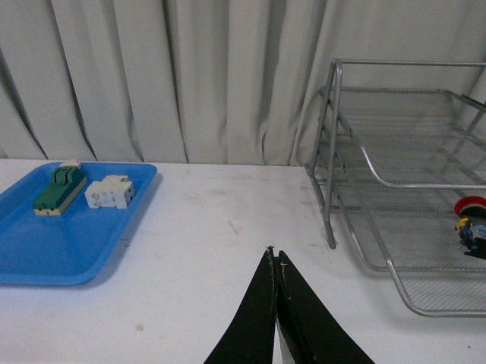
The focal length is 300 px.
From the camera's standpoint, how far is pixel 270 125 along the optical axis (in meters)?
0.657

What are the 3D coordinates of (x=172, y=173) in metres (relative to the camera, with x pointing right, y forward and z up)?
(-0.162, 0.701, 0.031)

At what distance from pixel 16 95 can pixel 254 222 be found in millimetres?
587

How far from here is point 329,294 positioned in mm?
414

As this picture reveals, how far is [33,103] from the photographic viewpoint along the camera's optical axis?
2.119ft

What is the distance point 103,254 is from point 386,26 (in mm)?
604

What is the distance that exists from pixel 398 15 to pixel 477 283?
451 mm

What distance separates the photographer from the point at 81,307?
394 mm

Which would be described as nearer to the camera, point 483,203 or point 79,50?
point 483,203

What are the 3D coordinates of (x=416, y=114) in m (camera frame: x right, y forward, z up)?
(0.357, 0.621, 0.150)

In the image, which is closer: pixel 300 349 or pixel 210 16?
pixel 300 349

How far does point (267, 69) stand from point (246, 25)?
0.093 metres

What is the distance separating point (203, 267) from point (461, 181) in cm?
57.4

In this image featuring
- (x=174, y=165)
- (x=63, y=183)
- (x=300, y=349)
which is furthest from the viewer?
(x=174, y=165)

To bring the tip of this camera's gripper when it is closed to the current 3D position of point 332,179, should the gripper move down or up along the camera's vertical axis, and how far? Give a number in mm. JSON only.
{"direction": "up", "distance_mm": 34}

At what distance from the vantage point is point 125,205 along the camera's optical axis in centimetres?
56.9

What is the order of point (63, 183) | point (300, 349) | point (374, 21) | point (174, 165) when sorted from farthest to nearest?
point (174, 165) → point (63, 183) → point (374, 21) → point (300, 349)

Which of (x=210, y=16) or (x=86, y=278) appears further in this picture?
(x=210, y=16)

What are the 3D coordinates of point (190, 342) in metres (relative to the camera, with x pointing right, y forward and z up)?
(-0.061, 0.354, -0.183)

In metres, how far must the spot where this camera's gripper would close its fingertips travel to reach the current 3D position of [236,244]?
0.403

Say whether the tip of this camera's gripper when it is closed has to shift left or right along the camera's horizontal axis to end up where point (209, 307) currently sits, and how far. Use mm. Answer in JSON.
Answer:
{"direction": "left", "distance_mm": 52}

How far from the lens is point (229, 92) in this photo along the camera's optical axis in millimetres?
609

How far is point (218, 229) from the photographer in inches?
20.92

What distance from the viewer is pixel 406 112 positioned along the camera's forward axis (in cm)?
61.9

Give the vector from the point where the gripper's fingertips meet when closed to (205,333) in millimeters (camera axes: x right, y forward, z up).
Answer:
(-54, 262, -156)

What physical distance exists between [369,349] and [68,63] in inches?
27.62

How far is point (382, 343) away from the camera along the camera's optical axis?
354 millimetres
